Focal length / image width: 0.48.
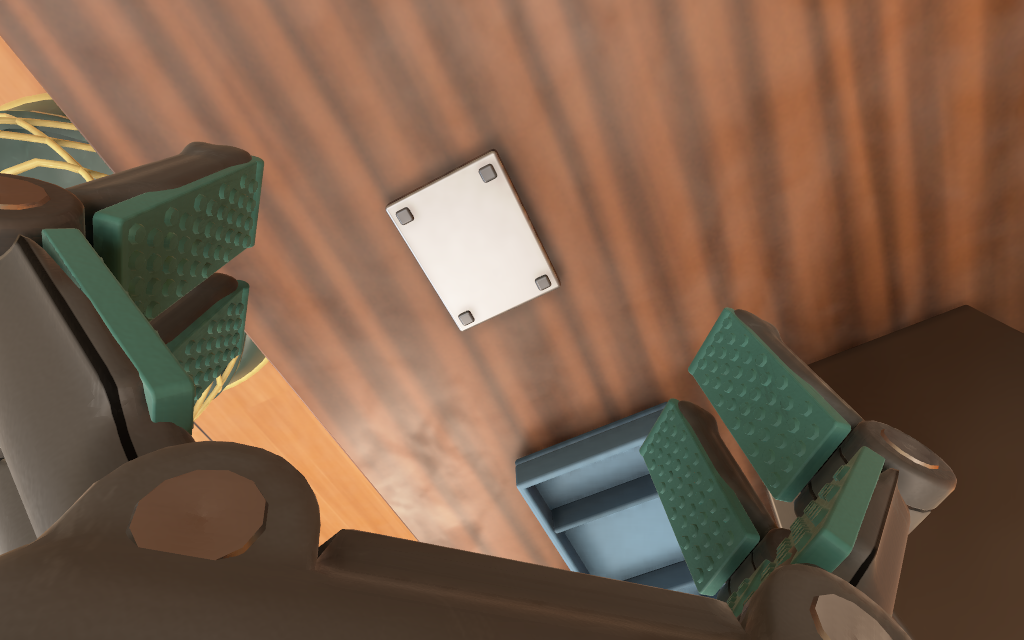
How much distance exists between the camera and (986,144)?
23.6 centimetres

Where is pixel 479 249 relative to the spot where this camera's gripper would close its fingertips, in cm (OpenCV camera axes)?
(-0.8, -3.6, 11.4)

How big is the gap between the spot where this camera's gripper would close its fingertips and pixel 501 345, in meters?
0.147

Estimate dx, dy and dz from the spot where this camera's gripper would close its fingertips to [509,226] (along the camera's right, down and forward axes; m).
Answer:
(0.006, -0.046, 0.109)

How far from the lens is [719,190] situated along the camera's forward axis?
0.792 feet

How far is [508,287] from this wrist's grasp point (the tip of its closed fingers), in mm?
125

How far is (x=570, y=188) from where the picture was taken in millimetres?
239

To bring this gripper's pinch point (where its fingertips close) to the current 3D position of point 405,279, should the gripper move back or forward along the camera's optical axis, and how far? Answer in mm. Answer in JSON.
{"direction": "forward", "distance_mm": 128}

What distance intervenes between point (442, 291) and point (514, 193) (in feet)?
0.197

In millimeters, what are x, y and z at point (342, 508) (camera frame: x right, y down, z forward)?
(-461, 513, 1377)

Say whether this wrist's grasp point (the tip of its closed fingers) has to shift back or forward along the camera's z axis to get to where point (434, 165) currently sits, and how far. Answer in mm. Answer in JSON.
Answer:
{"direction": "forward", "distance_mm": 103}

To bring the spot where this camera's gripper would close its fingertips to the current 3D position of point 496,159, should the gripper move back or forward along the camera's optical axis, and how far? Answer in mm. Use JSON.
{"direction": "forward", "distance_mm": 95}

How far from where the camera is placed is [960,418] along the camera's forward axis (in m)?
0.222

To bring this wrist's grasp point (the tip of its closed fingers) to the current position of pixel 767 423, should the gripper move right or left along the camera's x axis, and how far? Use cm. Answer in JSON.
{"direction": "right", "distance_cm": 6.0}

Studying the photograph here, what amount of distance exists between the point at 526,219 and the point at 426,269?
0.054 m

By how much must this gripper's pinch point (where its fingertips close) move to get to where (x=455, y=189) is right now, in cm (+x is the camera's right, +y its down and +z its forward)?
(-1.8, -6.1, 10.0)

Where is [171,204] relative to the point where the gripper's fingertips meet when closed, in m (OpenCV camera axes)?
(-0.045, -0.020, -0.051)

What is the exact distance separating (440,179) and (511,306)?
0.071 meters

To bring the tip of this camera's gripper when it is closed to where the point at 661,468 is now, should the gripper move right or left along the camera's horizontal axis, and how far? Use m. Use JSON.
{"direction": "right", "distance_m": 0.047}

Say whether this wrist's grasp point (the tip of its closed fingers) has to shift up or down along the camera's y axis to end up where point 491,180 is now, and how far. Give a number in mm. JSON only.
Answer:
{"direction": "up", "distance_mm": 64}
